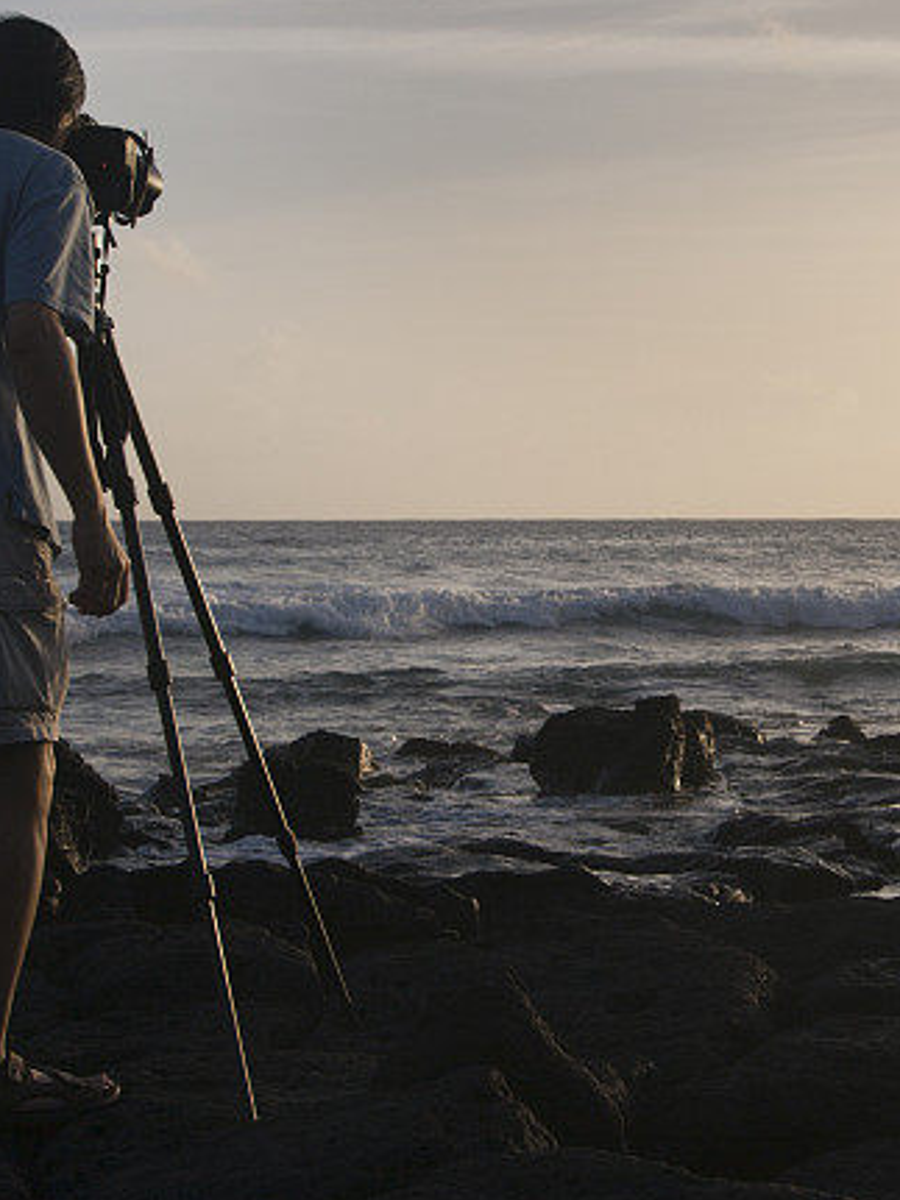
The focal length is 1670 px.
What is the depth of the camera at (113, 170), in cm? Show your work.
Edges: (86, 114), (139, 220)
Physical span ≈ 24.8 cm
Span in pixels = √((139 - 86)² + (220 - 114)²) = 119 px
Depth = focal length · physical span / span in pixels = 1670 · 24.8 / 119 = 348.0 cm
